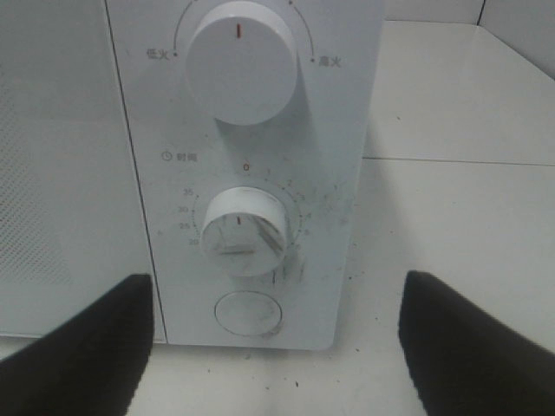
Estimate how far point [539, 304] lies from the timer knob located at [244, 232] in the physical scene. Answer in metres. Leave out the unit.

0.245

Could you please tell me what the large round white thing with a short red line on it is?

A control knob

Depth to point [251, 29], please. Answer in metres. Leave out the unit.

0.134

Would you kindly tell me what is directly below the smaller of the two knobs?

A flat round button is below the smaller knob.

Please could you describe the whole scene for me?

The photo shows the front of a white appliance that looks like a microwave, with Chinese labels and round controls on its panel. It stands on a pale surface with a plain light wall or panel beside it. Two dark, blurry gripper fingers reach in from the bottom corners.

